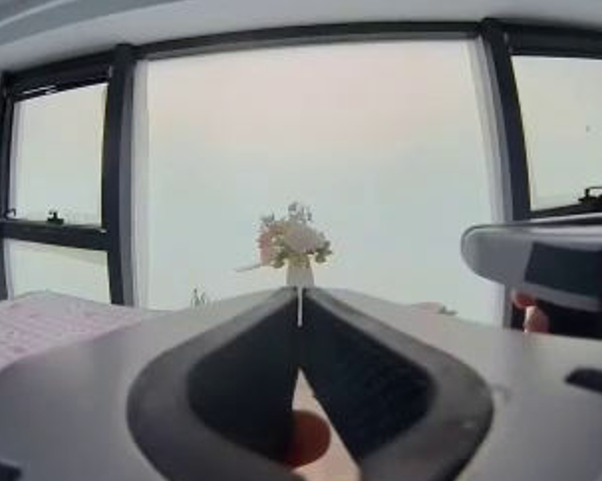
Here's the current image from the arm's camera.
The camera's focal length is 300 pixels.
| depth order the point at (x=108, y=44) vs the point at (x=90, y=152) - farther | the point at (x=90, y=152) |
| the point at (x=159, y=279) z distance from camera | 1.4 metres |
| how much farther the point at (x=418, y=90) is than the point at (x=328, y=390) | 1.0 metres |
